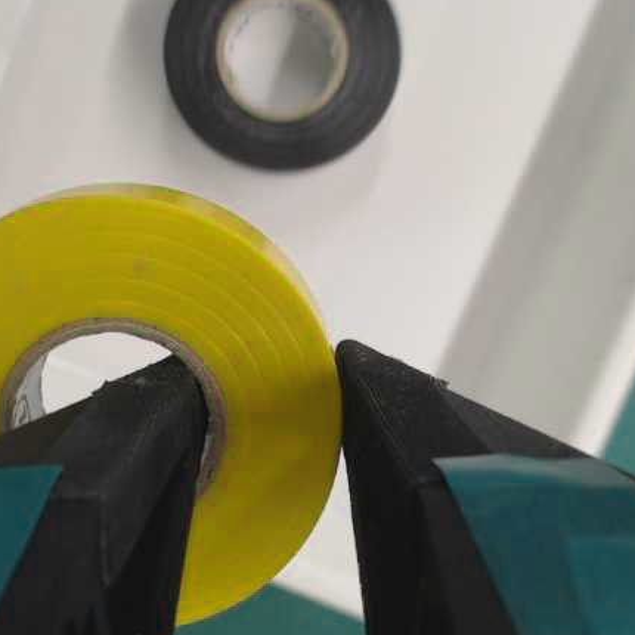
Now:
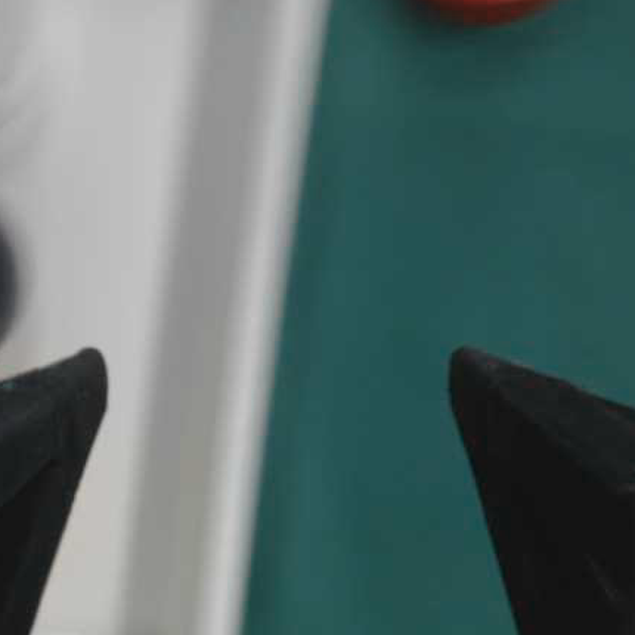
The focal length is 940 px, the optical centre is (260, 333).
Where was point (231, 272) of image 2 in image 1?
out of view
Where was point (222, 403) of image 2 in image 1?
[599, 308]
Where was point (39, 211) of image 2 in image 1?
[430, 11]
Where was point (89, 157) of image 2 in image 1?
out of view
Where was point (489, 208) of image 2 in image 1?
out of view
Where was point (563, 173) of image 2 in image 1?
out of view
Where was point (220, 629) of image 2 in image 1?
hidden
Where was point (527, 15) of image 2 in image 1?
out of view
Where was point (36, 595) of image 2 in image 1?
on the gripper
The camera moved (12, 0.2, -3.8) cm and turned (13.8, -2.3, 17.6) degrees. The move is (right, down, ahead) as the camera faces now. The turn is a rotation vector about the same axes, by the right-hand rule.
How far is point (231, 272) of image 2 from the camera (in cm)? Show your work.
In image 1: out of view, so can't triangulate
Depth by eye ≈ 30.6 cm
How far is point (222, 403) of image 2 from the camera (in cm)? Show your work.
In image 1: (599, 308)
Lens distortion: small
With the camera's turn undone = (599, 308) rotated by (-13.8, 2.3, -17.6) degrees = (656, 424)
Shift in x = 656 − 222 = 434 px
Pixels from centre = 656 − 260 = 396 px
Depth = (focal length × move right − pixels from centre × move ahead) ÷ shift = (940 × 12 − 396 × (-3.8)) ÷ 434 = (11280 − (-1504.8)) ÷ 434 = 12784.8 ÷ 434 = 29.5 cm
